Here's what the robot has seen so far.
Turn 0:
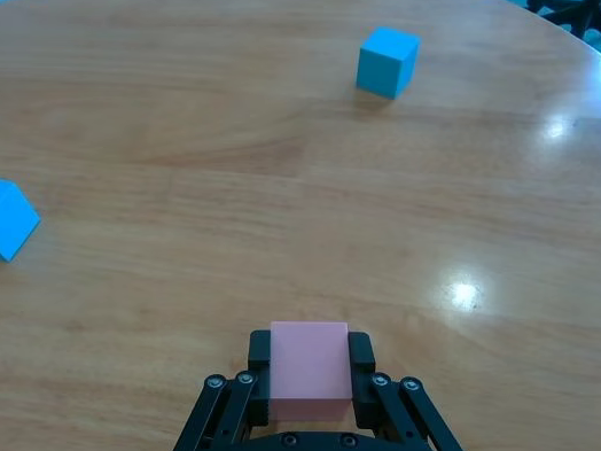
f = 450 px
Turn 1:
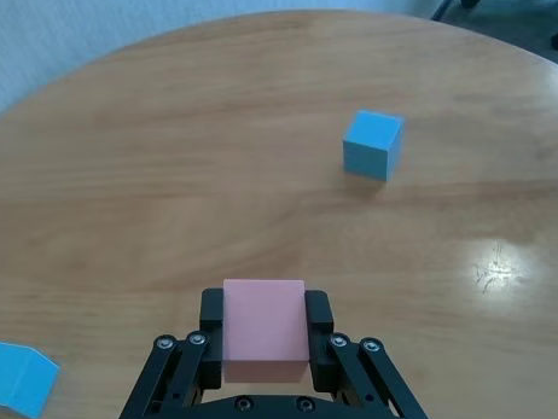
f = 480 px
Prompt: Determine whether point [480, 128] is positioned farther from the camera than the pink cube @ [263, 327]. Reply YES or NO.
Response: YES

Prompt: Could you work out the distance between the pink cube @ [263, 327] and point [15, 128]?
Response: around 36.7 cm

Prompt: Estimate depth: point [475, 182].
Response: around 31.2 cm

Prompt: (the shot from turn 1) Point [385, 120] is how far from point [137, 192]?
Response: around 18.5 cm

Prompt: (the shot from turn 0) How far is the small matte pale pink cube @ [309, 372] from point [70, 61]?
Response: around 31.4 cm

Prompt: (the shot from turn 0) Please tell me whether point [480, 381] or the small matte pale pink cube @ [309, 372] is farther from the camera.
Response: point [480, 381]

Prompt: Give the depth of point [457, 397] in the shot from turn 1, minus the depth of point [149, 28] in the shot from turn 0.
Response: -13.1 cm

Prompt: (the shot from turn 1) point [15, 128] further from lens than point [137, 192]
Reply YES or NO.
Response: YES

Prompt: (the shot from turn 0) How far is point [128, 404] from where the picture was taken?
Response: around 18.6 cm

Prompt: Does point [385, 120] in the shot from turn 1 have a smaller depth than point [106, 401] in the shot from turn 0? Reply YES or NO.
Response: NO

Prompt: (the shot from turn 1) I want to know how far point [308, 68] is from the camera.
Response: around 40.5 cm

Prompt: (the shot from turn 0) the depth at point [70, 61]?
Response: around 34.2 cm

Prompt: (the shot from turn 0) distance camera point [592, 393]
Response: around 19.1 cm

